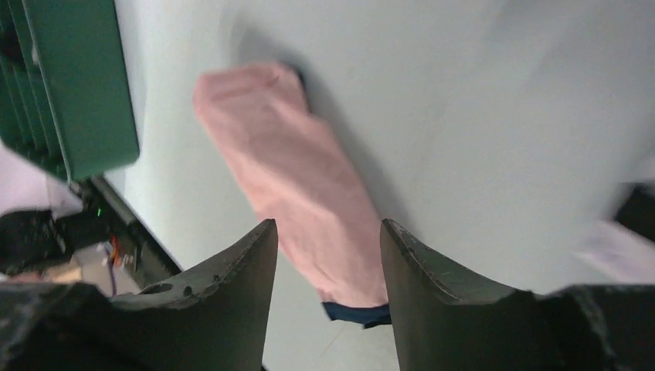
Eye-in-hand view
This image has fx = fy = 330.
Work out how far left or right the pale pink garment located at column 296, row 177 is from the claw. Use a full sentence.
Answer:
To be in line with the pale pink garment located at column 296, row 177, the fingertips should slide 2.2 centimeters to the left.
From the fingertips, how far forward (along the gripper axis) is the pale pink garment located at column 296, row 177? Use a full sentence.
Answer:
In the pointing direction, the distance still to close between the jaws and the pale pink garment located at column 296, row 177 is 6.7 centimeters.
